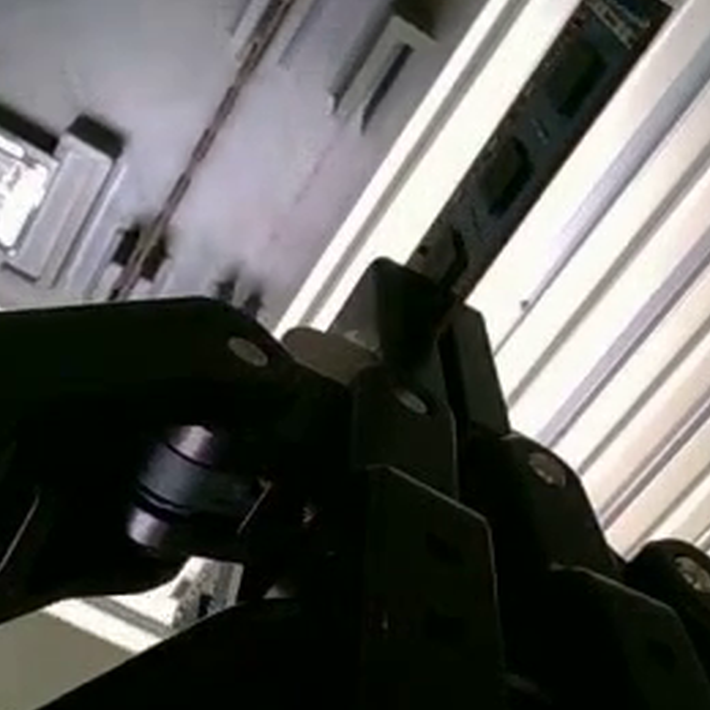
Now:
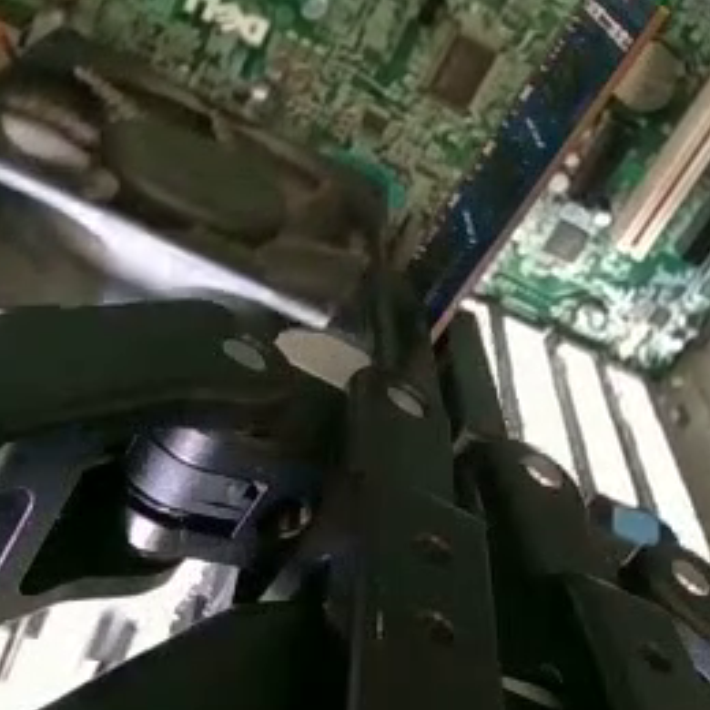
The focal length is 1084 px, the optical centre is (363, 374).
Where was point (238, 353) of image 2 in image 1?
on the gripper
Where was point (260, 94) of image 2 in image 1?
out of view
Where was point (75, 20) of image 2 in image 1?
out of view
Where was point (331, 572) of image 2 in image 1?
on the gripper
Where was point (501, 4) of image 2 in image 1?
out of view
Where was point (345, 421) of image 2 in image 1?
on the gripper
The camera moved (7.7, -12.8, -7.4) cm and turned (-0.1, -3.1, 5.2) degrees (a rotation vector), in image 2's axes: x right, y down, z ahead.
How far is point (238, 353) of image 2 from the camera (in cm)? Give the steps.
Match in image 1: it moves with the camera, so can't triangulate
Depth by eye ≈ 11.5 cm
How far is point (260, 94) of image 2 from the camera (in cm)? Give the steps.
Match in image 1: out of view, so can't triangulate
Depth by eye ≈ 32.2 cm
